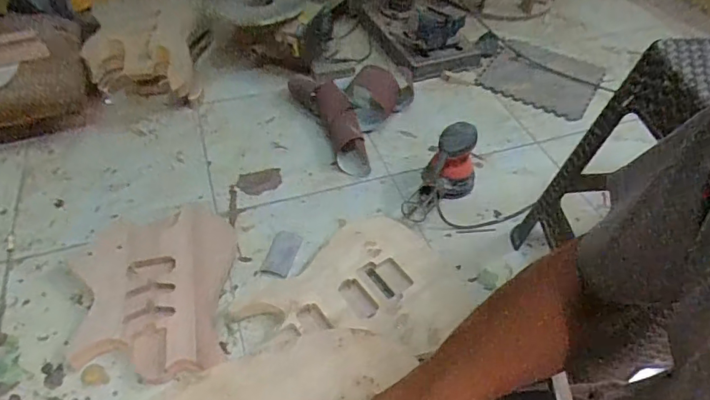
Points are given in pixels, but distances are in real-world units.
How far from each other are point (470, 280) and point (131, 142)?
2.767ft

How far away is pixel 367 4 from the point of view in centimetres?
143.7

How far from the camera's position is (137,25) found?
1217 mm

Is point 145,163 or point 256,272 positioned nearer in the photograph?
point 256,272

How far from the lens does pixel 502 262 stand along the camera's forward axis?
0.930 m

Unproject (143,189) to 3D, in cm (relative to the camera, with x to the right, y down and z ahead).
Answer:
(-45.9, -2.2, 101.6)

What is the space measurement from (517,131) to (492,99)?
0.382 feet

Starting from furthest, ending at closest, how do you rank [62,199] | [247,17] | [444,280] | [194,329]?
[247,17] > [62,199] > [444,280] > [194,329]

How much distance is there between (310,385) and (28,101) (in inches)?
40.69

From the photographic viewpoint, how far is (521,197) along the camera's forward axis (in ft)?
3.404

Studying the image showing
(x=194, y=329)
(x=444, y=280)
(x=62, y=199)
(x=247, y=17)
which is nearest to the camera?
(x=194, y=329)

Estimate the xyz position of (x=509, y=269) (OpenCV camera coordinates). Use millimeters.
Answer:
(305, 136, 925)

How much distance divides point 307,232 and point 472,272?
1.108ft

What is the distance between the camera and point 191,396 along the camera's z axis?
1.420 feet

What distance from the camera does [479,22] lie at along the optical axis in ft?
4.647

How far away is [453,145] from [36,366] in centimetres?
85.9

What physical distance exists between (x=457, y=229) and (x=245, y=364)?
63.1 cm

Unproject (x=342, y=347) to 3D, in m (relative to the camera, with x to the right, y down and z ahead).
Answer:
(-0.011, 0.137, 0.437)

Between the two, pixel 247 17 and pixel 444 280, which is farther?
pixel 247 17

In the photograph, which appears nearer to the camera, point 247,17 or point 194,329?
point 194,329

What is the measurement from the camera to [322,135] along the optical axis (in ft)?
3.900

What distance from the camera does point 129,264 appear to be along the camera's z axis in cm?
86.2

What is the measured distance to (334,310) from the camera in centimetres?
80.0
